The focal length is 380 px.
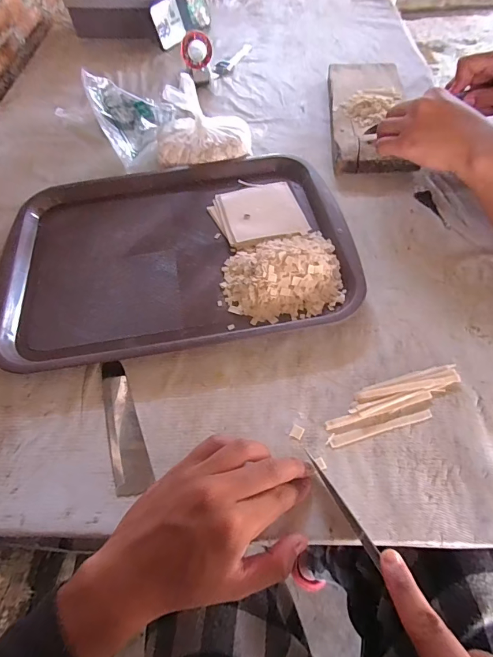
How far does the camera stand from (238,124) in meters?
0.588

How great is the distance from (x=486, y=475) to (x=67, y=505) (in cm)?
35.7

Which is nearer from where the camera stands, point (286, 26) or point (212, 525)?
point (212, 525)

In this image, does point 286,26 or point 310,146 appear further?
point 286,26

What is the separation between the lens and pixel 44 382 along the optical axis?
38.9cm

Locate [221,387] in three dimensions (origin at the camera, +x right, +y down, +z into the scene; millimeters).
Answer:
(-26, 59, 380)

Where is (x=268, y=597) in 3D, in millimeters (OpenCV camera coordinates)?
(24, 297, 422)

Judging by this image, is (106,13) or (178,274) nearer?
(178,274)

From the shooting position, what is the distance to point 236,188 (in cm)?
54.0

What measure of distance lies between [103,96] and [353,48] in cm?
55.4

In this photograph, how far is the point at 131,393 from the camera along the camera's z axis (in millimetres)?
375

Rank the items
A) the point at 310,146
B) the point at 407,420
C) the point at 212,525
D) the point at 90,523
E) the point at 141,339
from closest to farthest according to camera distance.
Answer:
the point at 212,525 < the point at 90,523 < the point at 407,420 < the point at 141,339 < the point at 310,146

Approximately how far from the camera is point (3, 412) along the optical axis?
0.377 m

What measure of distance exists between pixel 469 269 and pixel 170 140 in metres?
0.448

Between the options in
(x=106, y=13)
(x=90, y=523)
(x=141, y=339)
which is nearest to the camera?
(x=90, y=523)

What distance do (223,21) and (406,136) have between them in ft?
2.272

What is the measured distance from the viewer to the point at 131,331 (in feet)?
1.359

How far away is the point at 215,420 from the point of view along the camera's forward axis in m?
0.361

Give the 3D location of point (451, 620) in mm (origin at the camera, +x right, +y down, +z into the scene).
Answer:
(196, 282, 374)

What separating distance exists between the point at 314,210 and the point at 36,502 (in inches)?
17.70

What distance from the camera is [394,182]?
0.547m

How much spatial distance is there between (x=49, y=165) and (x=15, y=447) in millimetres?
464

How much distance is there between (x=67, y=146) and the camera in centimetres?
62.8
